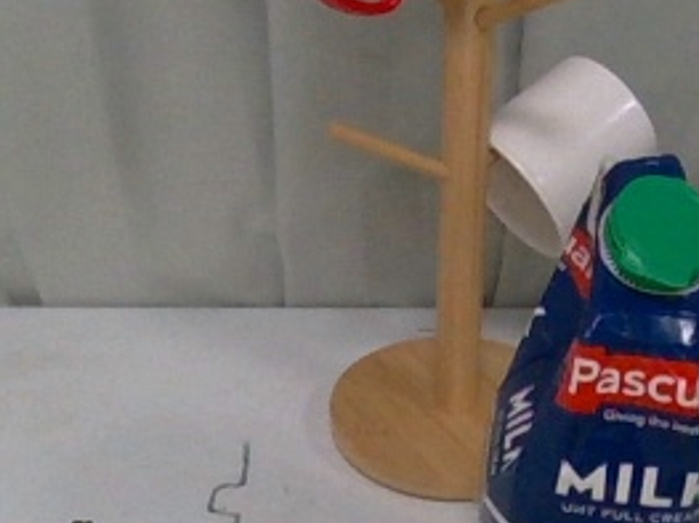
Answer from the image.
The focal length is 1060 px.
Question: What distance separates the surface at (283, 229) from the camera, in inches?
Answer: 23.3 inches

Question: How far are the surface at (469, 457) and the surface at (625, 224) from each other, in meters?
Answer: 0.241 meters

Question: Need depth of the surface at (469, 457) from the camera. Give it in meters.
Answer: 0.490 meters

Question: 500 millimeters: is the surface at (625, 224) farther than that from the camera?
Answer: nope

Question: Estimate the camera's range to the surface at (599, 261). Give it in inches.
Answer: 11.1 inches

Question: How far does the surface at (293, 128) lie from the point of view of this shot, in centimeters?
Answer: 55.0 centimeters

